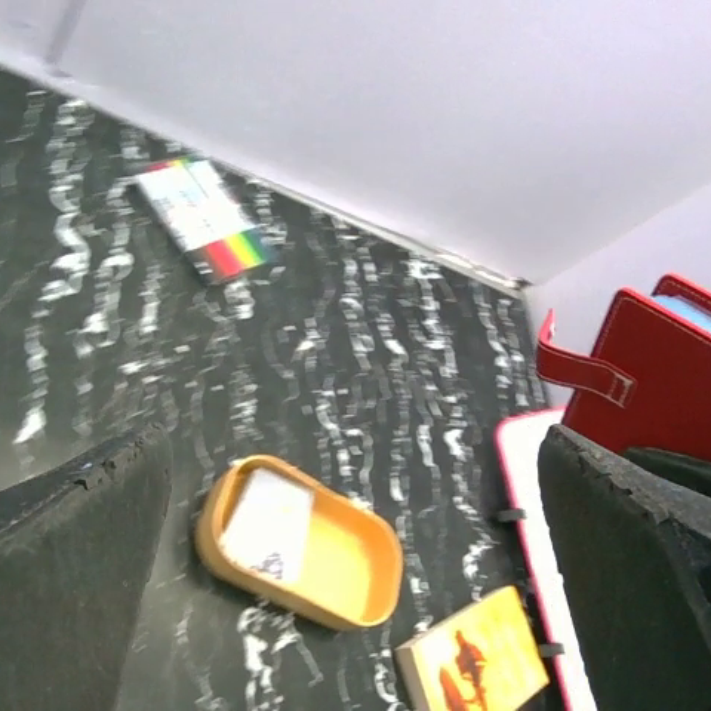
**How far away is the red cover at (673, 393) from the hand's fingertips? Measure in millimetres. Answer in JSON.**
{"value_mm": 200}

